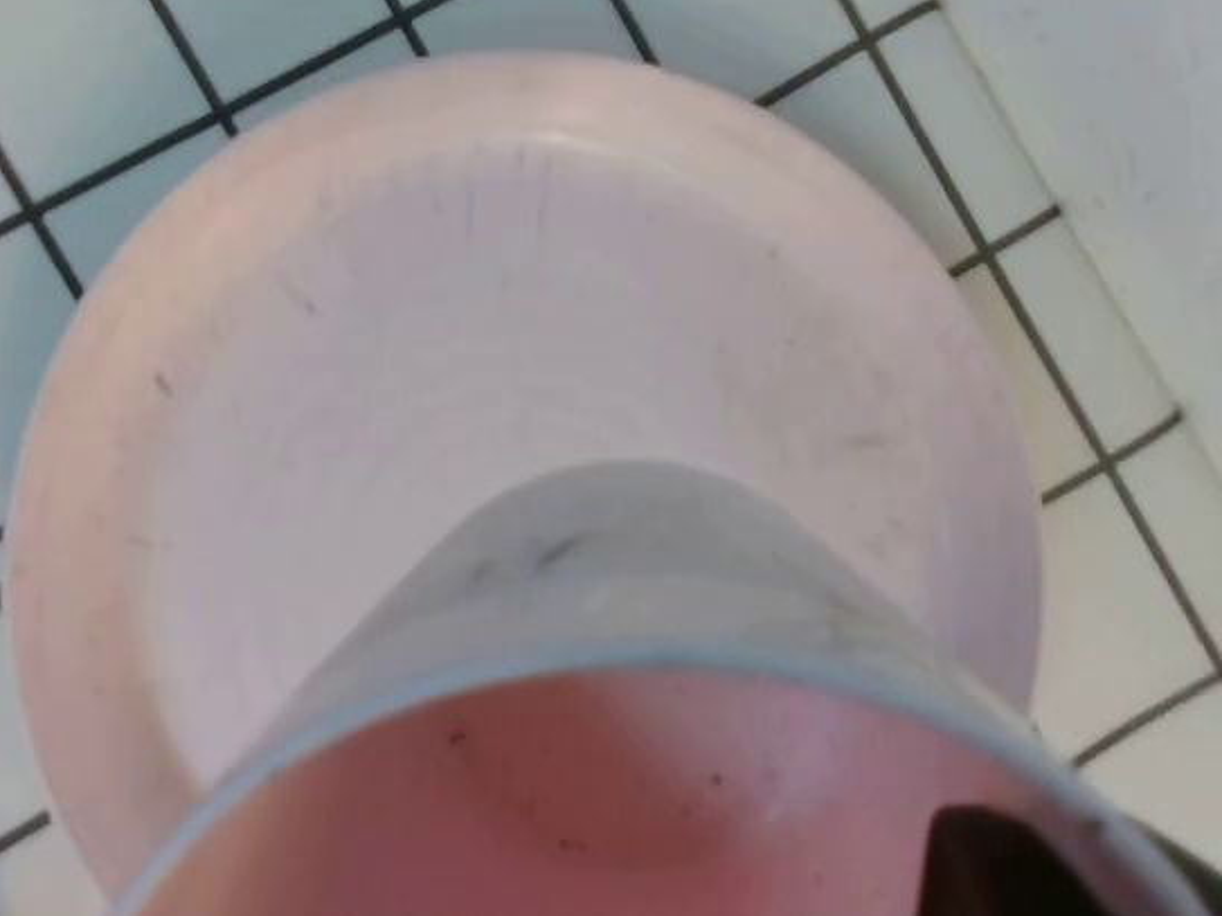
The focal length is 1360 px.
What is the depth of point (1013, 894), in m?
0.10
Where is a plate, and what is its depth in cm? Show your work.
Location: (473, 277)
Opposite edges: (11, 529), (978, 331)
Size in pixels = sqrt((978 - 11)**2 + (529 - 331)**2) = 987 px
True size ~ 21.0 cm
Depth = focal length * true size / size in pixels = 1360 * 21.0 / 987 = 28.9 cm
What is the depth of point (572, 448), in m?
0.29
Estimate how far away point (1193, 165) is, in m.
0.27
